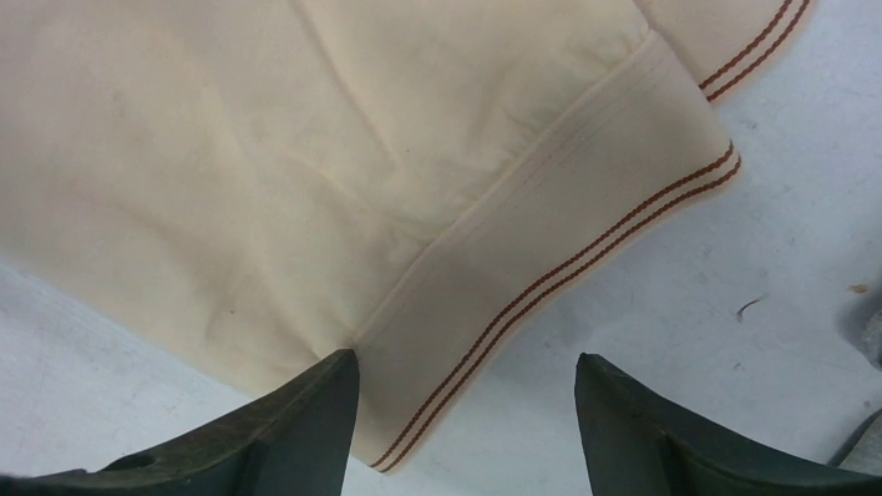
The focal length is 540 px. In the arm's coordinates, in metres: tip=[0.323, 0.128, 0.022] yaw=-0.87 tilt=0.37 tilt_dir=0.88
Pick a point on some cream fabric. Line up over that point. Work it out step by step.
Cream fabric: pixel (305, 176)
Spot straight below the gripper: (465, 355)
Offset right in the picture ≈ -0.040 m
Offset up in the picture ≈ 0.049 m
Picture right, in the arm's axes = (cos(yaw), sin(yaw)) = (cos(-0.87), sin(-0.87)) = (0.645, -0.764)
Picture up, in the arm's axes = (-sin(yaw), cos(yaw)) = (0.764, 0.645)
Move = offset right · picture right + offset up · picture up = -0.040 · (0.645, -0.764) + 0.049 · (0.764, 0.645) = (0.012, 0.062) m
New position = tip + move = (0.323, 0.128) + (0.012, 0.062) = (0.335, 0.190) m
Length of the move = √(0.012² + 0.062²) = 0.063 m
Lined up before moving (within 0.02 m)? 0.063 ≥ 0.02, so no
